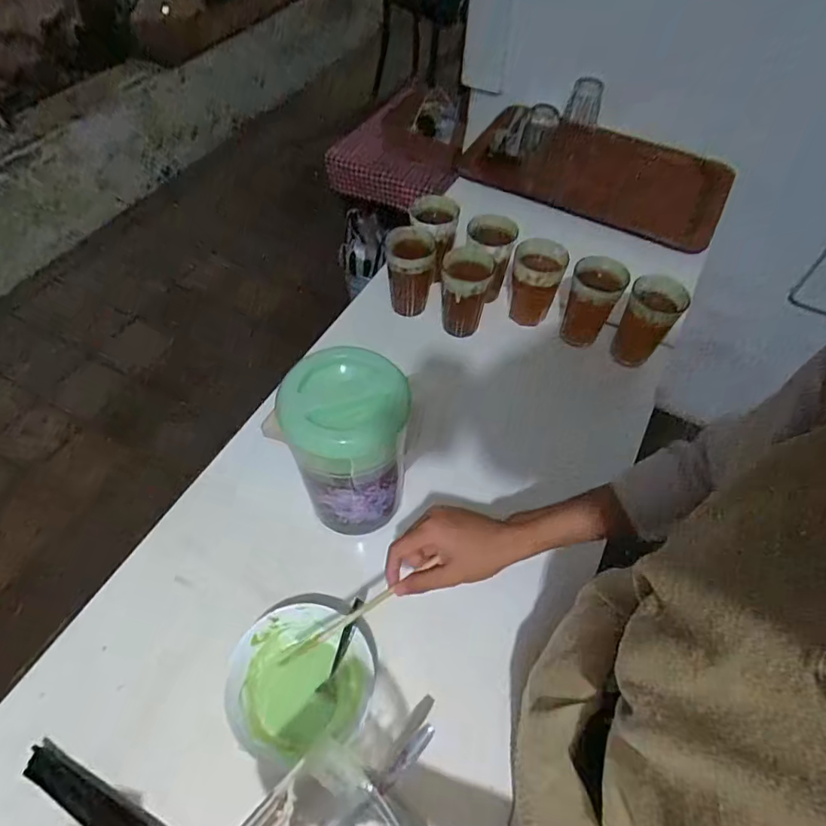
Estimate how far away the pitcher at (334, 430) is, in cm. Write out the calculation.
Opposite edges: (342, 346), (342, 534)
Physical size ≈ 20.4 cm
Apparent size = 534 − 346 = 188 px
Focal length ≈ 530 px
Depth = focal length × physical size / apparent size = 530 × 20.4 / 188 = 57.5 cm
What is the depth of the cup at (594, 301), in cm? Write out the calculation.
Opposite edges: (606, 256), (576, 346)
Physical size ≈ 14.5 cm
Apparent size = √((606 − 576)² + (346 − 256)²) = 95 px
Depth = focal length × physical size / apparent size = 530 × 14.5 / 95 = 80.9 cm
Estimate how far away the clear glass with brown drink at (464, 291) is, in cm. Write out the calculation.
Opposite edges: (473, 245), (453, 336)
Physical size ≈ 14.4 cm
Apparent size = √((473 − 453)² + (336 − 245)²) = 93 px
Depth = focal length × physical size / apparent size = 530 × 14.4 / 93 = 82.1 cm
